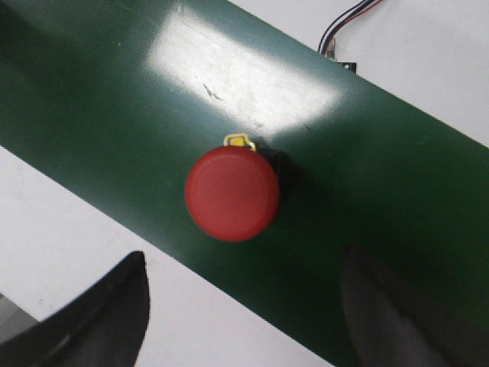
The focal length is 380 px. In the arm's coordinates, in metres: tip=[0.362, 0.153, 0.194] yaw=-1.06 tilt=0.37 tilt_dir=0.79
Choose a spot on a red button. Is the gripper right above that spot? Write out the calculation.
Red button: at (231, 186)
Spot straight below the gripper: (269, 228)
Offset right in the image ≈ -0.009 m
Offset up in the image ≈ 0.028 m
Image right, in the arm's axes = (cos(yaw), sin(yaw)) = (cos(-1.06), sin(-1.06)) = (0.489, -0.872)
Image up, in the arm's axes = (-sin(yaw), cos(yaw)) = (0.872, 0.489)
Move = offset right * image right + offset up * image up = -0.009 * (0.489, -0.872) + 0.028 * (0.872, 0.489) = (0.020, 0.022) m
New position = tip + move = (0.362, 0.153) + (0.020, 0.022) = (0.382, 0.175) m
Distance to move = sqrt(0.020^2 + 0.022^2) = 0.030 m
Lined up (within 0.02 m)? 0.030 >= 0.02, so no
